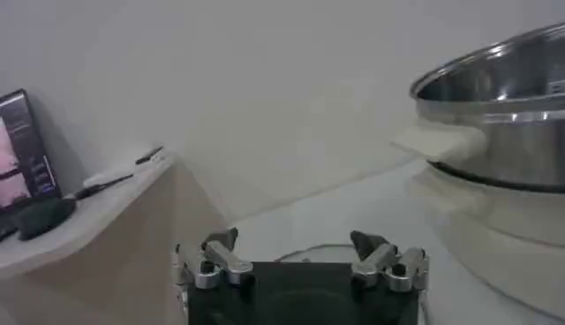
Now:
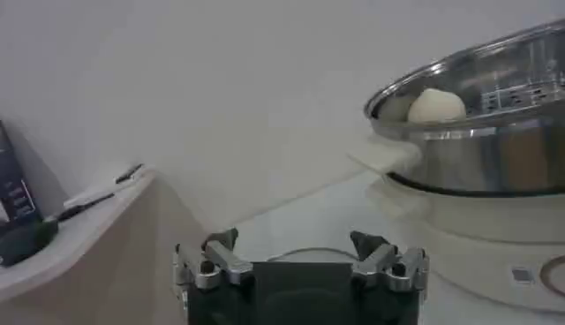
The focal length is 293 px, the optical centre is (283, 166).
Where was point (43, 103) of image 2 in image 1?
[68, 80]
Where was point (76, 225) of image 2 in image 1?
[93, 205]
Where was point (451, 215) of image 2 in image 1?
[515, 215]
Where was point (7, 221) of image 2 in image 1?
[28, 196]
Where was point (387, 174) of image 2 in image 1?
[434, 164]
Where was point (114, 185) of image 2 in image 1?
[134, 166]
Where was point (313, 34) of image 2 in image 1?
[349, 15]
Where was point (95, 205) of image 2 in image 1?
[113, 185]
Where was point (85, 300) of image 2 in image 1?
[100, 281]
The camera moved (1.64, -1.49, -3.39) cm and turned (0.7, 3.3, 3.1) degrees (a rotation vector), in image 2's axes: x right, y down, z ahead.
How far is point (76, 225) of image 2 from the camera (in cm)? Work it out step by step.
Same point in image 1: (93, 205)
Lens distortion: small
Corrected for the turn = (93, 205) rotated by (-0.7, -3.3, -3.1) degrees = (70, 221)
Shift in x = 70 - 76 = -6 px, too small to triangulate
Estimated depth ≈ 49.4 cm
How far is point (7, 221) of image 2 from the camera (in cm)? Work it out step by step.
Same point in image 1: (28, 196)
Lens distortion: small
Corrected for the turn = (28, 196) rotated by (-0.7, -3.3, -3.1) degrees = (-1, 216)
Shift in x = -1 - 7 = -8 px, too small to triangulate
Estimated depth ≈ 61.3 cm
